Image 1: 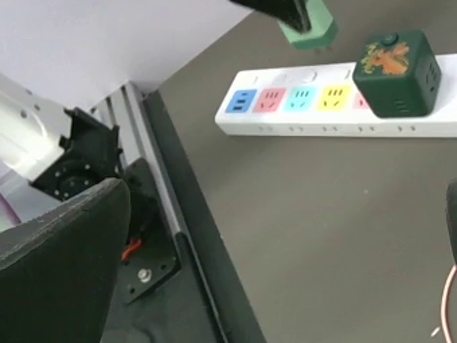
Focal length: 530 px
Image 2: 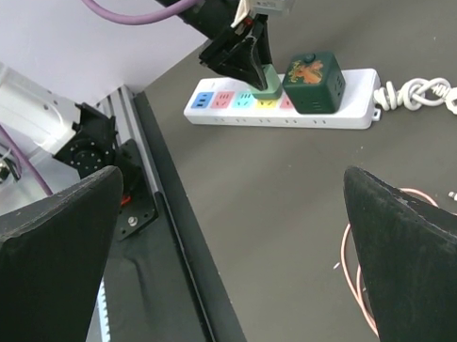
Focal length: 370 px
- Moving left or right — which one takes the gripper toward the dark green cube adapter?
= right
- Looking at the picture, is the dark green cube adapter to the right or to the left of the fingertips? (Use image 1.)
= right
